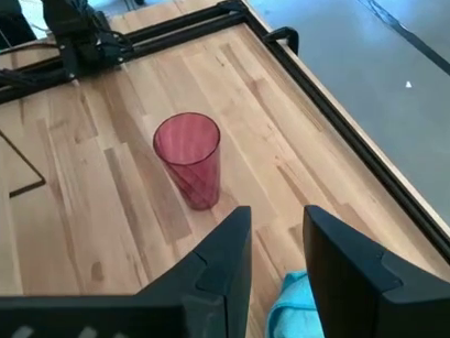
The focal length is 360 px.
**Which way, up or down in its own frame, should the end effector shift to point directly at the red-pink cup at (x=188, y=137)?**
down

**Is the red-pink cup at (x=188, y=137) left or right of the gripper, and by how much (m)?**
left: 0.097 m

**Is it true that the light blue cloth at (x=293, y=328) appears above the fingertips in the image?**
no

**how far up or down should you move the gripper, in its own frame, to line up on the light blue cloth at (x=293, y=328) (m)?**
down: 0.296 m

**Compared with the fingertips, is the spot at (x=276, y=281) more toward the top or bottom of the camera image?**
bottom

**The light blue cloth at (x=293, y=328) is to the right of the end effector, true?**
yes

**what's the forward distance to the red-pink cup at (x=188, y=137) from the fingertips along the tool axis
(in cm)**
40.4 cm

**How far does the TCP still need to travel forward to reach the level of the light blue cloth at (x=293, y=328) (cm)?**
24.6 cm

